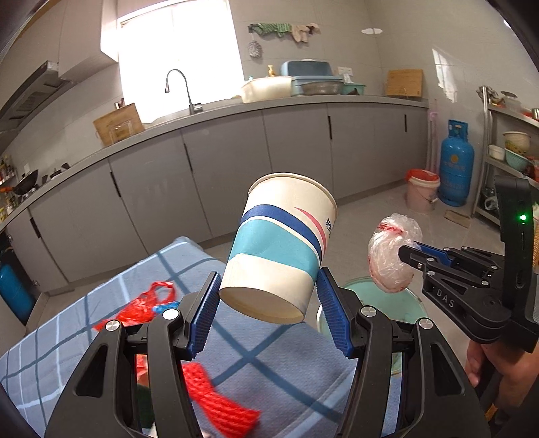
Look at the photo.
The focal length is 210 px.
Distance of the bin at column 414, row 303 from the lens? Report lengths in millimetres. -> 317
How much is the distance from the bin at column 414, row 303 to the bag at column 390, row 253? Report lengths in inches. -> 9
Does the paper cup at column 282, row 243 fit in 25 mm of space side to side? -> No
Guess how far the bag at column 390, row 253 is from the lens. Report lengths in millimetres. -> 198
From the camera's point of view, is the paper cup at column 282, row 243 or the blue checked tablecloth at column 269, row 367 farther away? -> blue checked tablecloth
